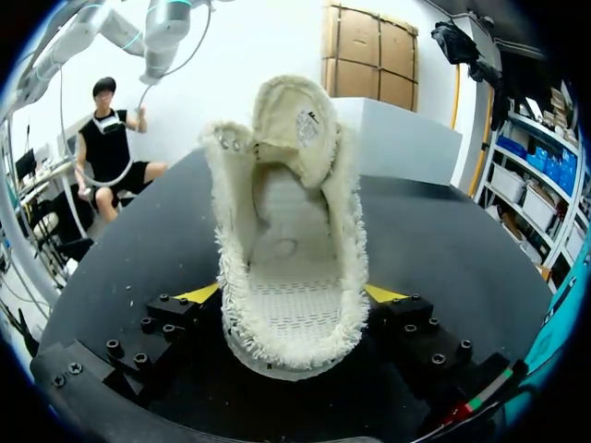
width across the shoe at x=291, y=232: 75 millimetres
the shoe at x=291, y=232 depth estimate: 138 millimetres
